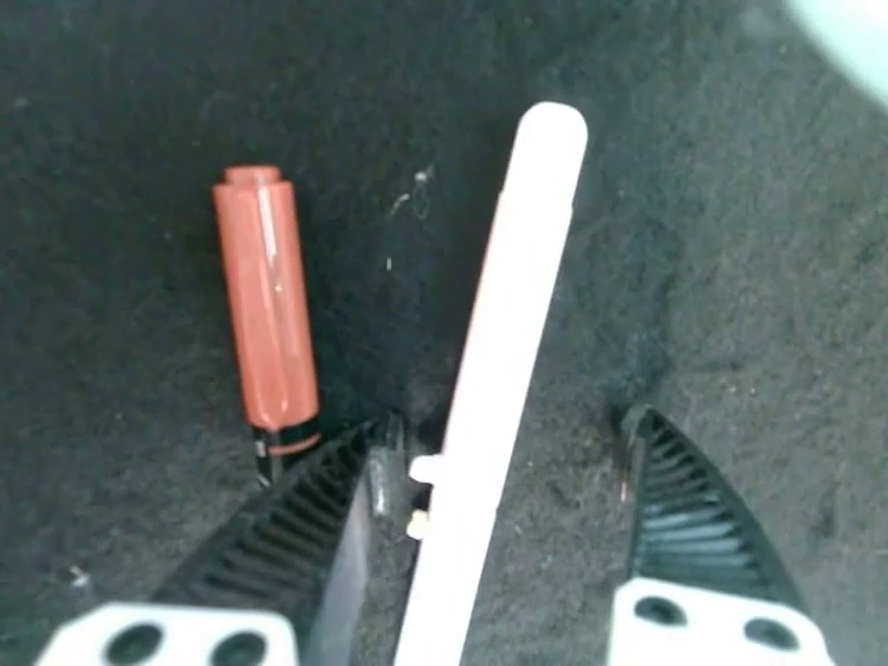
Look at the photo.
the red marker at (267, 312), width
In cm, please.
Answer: 1.3 centimeters
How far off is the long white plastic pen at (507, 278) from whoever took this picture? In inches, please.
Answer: 4.3 inches
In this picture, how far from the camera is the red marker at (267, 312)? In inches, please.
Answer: 4.2 inches
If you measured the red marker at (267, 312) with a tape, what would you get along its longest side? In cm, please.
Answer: 5.1 centimeters
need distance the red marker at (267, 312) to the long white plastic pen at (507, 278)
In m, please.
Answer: 0.041 meters
